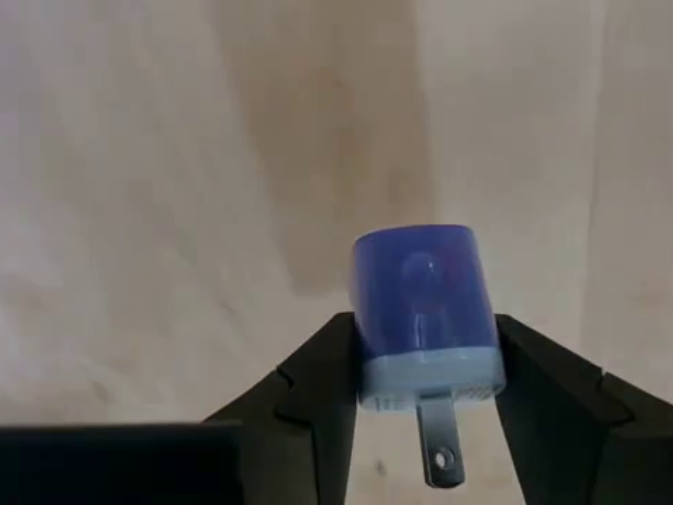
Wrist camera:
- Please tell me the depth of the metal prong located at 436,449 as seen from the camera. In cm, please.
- Roughly 8.8 cm.
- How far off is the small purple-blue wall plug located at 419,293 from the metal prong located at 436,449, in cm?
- Roughly 3.1 cm.
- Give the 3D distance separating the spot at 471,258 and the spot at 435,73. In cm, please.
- Roughly 5.2 cm.
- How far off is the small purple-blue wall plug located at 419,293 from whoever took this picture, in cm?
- Roughly 9.0 cm.
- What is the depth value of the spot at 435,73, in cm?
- Roughly 11.4 cm.
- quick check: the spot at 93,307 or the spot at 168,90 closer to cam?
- The spot at 168,90.
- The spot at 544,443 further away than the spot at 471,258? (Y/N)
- N.
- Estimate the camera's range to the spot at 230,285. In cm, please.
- Roughly 15.1 cm.
